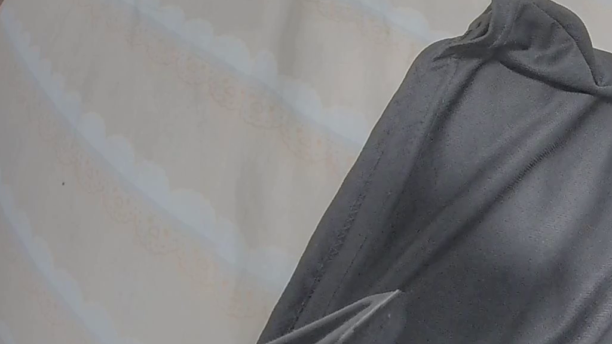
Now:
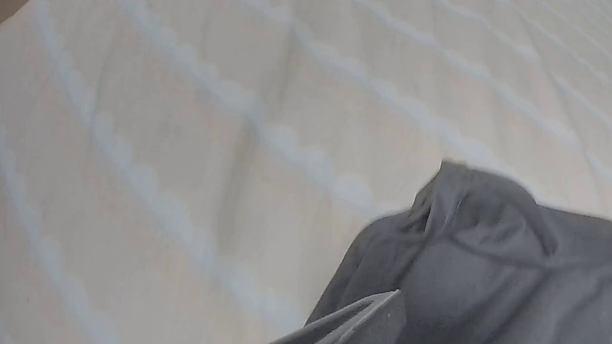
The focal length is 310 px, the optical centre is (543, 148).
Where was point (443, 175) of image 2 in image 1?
out of view
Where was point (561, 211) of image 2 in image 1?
[604, 52]
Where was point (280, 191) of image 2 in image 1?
[338, 23]
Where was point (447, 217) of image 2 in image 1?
[506, 25]
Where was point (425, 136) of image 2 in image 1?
out of view
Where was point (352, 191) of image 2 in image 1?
[408, 21]
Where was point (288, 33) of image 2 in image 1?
out of view
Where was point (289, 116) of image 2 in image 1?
out of view
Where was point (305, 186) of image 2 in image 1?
[363, 18]
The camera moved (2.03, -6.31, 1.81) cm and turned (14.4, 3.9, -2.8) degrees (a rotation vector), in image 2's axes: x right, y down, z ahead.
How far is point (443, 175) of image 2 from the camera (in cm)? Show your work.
Match in image 1: out of view, so can't triangulate
Depth ≈ 16.8 cm
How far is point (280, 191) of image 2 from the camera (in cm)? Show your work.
Match in image 1: (338, 23)
Lens distortion: too large to triangulate
Depth ≈ 13.9 cm
